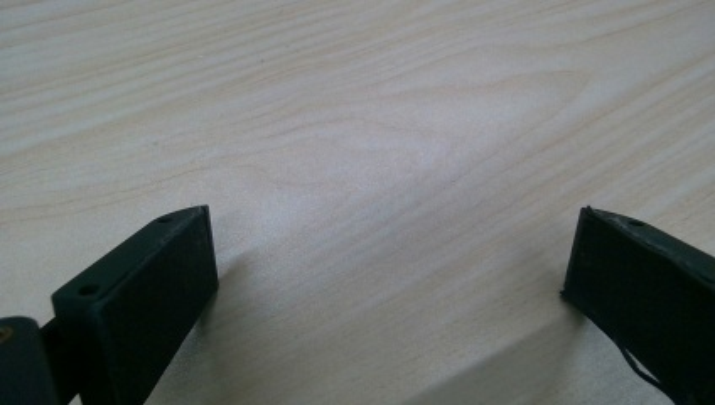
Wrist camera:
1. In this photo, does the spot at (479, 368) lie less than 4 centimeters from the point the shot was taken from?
no
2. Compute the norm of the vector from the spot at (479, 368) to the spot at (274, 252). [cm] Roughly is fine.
Somewhere around 6 centimeters.
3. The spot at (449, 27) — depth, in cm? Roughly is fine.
The camera is 15 centimeters from the spot at (449, 27).
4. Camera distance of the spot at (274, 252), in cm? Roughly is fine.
10 centimeters from the camera.
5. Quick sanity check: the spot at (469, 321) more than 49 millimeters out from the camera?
yes
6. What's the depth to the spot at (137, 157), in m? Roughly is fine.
0.12 meters.
